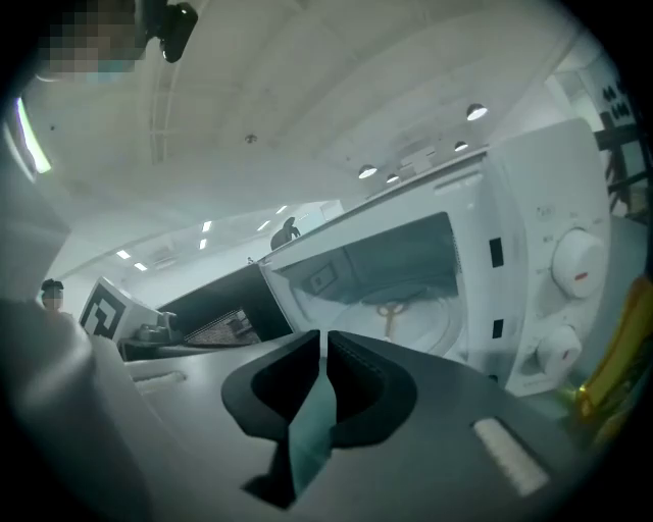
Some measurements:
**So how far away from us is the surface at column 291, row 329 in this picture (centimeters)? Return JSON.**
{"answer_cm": 29.2}

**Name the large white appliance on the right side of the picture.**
A microwave oven

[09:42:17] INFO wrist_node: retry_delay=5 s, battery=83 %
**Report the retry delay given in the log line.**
5 s

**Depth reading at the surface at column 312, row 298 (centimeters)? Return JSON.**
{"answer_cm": 36.9}

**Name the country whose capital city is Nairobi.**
Nairobi is the capital of Kenya.

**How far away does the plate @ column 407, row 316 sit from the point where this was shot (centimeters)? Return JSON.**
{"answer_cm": 25.3}

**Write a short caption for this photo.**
Gripper's view of a white microwave

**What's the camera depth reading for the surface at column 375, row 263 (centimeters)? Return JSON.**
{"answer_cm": 43.2}

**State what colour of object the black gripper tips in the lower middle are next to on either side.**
A pale teal, pointed shape

